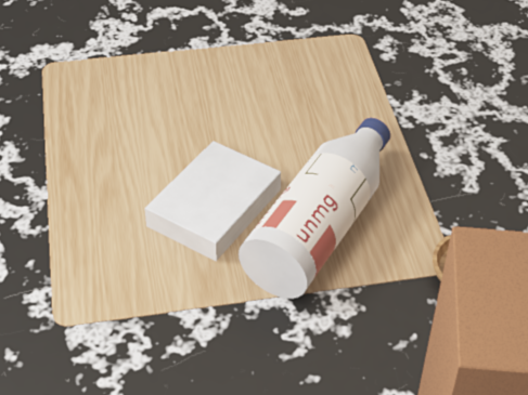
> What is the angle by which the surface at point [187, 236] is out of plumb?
1 deg
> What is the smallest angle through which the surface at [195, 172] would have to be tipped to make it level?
0 deg
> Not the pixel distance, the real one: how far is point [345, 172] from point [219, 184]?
0.114 m
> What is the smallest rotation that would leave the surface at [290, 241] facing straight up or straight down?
19 deg
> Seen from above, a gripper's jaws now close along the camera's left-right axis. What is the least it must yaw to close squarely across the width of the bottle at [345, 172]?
29 deg
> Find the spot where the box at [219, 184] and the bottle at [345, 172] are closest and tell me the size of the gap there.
0.022 m
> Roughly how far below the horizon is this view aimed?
46 deg
